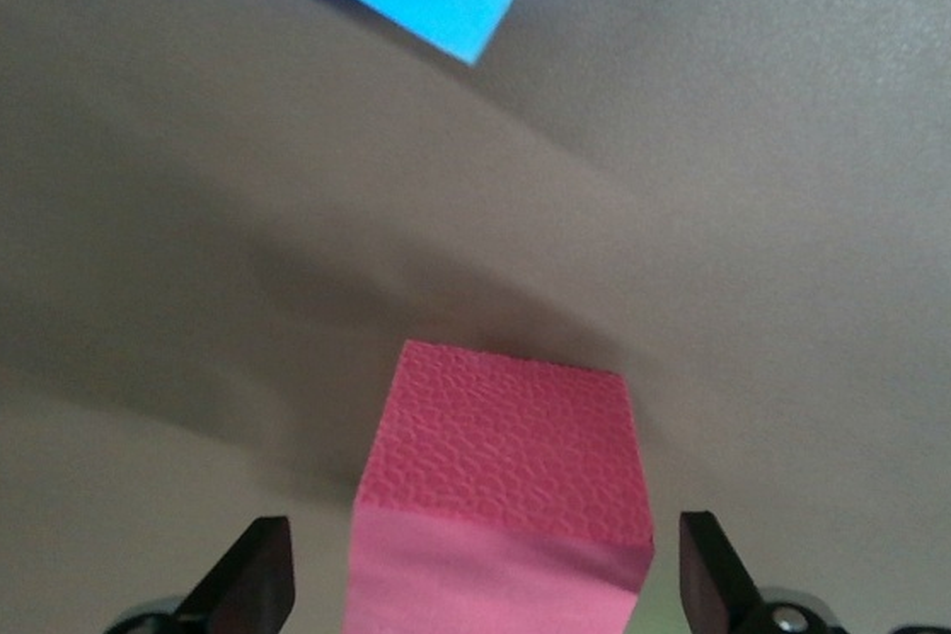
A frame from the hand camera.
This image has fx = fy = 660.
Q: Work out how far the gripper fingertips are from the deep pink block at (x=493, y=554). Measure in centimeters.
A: 3.9 centimeters.
